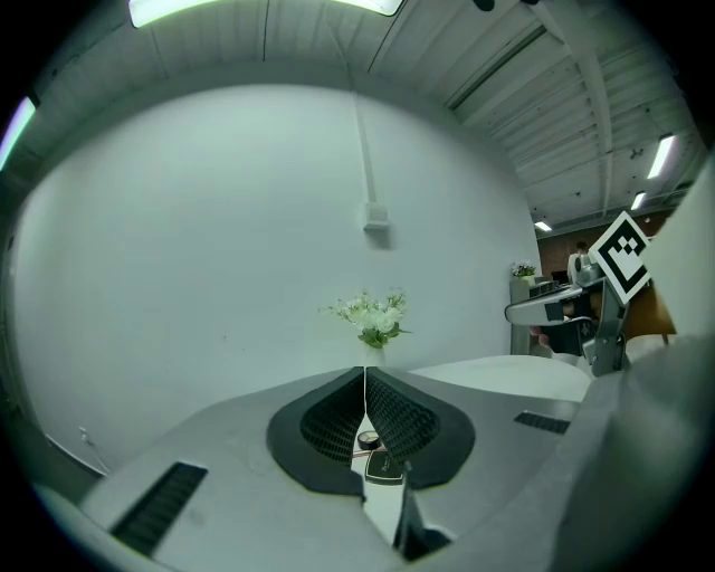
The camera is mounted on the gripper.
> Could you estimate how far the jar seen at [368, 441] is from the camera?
Its depth is about 274 mm.
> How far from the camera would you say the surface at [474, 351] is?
Approximately 748 mm.
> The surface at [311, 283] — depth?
It's roughly 517 mm from the lens.
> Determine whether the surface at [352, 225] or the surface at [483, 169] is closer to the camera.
The surface at [352, 225], it seems.
